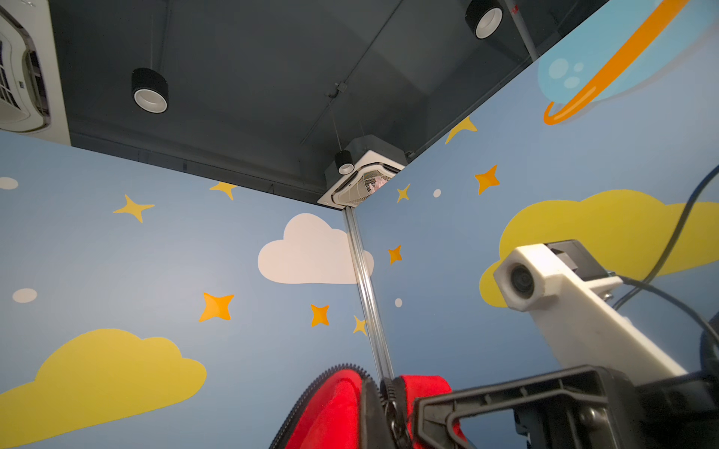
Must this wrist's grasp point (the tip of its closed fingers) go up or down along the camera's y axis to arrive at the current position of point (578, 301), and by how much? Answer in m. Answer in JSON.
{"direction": "up", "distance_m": 0.023}

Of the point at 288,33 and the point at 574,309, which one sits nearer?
the point at 574,309

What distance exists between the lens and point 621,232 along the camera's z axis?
40.8 centimetres

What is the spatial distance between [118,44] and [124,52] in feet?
0.144

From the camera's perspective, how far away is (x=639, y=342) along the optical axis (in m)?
0.112

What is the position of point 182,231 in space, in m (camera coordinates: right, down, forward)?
(-0.348, -0.026, 0.510)

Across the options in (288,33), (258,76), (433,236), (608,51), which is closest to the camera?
(608,51)

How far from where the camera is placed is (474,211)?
1.864ft

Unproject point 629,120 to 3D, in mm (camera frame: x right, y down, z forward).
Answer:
(441, -188, 403)

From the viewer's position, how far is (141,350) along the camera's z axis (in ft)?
1.348

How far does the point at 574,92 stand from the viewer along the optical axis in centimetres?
44.8

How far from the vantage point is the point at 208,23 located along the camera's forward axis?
1.539m

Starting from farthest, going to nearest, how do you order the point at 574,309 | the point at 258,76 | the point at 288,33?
1. the point at 258,76
2. the point at 288,33
3. the point at 574,309

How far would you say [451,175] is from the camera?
0.605 meters

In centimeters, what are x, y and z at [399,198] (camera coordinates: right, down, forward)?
(12.8, -12.0, 70.8)

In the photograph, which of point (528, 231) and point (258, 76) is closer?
point (528, 231)

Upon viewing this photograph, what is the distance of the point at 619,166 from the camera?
16.17 inches

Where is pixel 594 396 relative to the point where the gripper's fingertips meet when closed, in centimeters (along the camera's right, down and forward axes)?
(9.7, 0.5, 0.5)

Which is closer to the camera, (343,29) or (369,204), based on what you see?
(369,204)

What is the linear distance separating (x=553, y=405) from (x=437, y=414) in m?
0.050

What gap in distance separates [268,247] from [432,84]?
85.44 inches

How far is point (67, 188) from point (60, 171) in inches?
1.24

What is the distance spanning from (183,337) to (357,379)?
0.491 metres

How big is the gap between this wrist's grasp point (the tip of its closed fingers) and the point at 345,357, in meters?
0.602

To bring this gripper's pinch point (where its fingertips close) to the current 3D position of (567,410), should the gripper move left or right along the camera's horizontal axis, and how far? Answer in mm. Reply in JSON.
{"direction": "right", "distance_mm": 89}

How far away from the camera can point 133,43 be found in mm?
1567

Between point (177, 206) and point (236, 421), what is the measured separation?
1.348 feet
